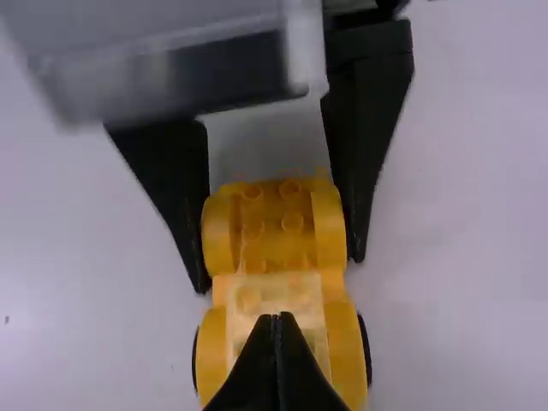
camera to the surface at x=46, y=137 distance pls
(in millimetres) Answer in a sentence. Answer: The z-distance from the camera to the surface at x=46, y=137 is 192 millimetres.
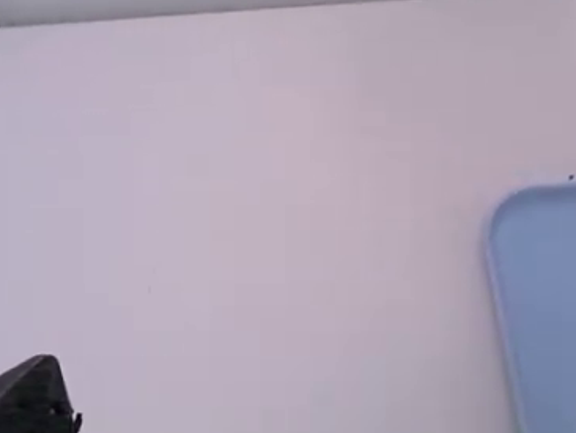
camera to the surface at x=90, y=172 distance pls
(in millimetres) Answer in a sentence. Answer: The z-distance from the camera to the surface at x=90, y=172 is 392 millimetres.
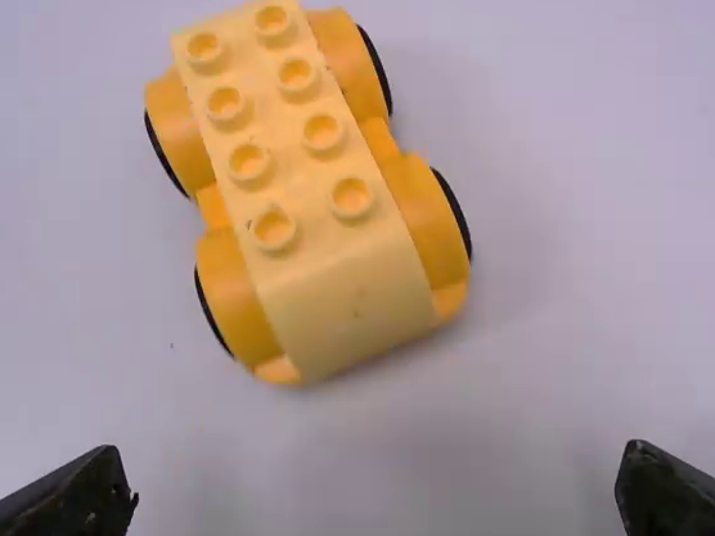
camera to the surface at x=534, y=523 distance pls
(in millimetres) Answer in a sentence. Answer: The z-distance from the camera to the surface at x=534, y=523 is 112 millimetres.
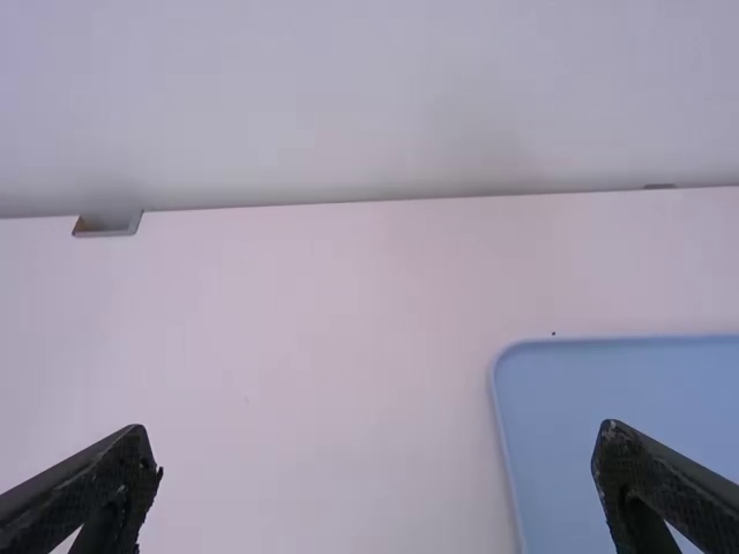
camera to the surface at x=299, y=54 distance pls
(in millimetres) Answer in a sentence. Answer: The z-distance from the camera to the surface at x=299, y=54 is 358 millimetres.
